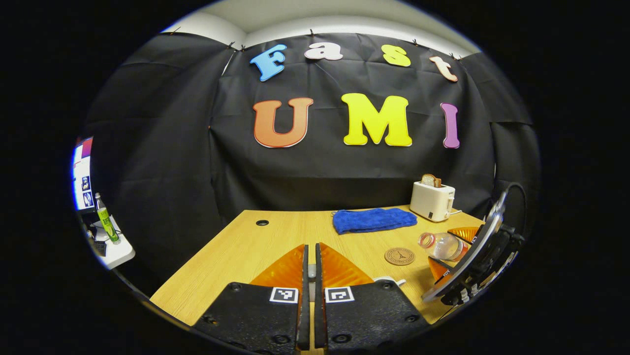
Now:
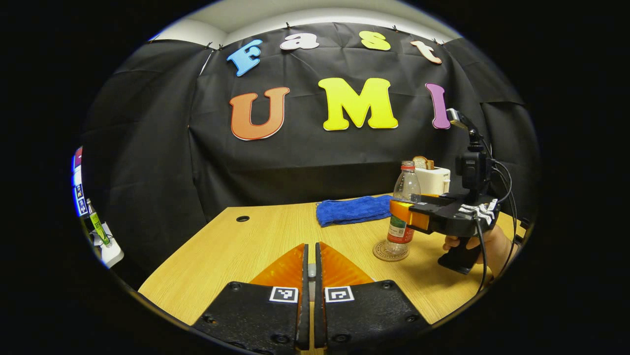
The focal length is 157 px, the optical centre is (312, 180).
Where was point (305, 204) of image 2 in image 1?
[322, 212]
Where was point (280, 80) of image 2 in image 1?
[304, 89]
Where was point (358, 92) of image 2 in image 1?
[378, 110]
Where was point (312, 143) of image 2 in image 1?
[332, 156]
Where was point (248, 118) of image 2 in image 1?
[271, 125]
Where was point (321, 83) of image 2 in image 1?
[344, 97]
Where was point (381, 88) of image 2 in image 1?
[399, 106]
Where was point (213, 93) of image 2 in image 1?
[236, 96]
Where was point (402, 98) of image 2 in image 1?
[418, 117]
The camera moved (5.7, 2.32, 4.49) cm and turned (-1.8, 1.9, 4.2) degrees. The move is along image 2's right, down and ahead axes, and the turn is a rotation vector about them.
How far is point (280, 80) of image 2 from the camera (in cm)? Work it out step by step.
Same point in image 1: (304, 89)
Lens distortion: too large to triangulate
Depth by eye ≈ 61.4 cm
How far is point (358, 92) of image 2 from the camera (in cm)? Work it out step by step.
Same point in image 1: (378, 110)
Lens distortion: too large to triangulate
Depth by eye ≈ 57.8 cm
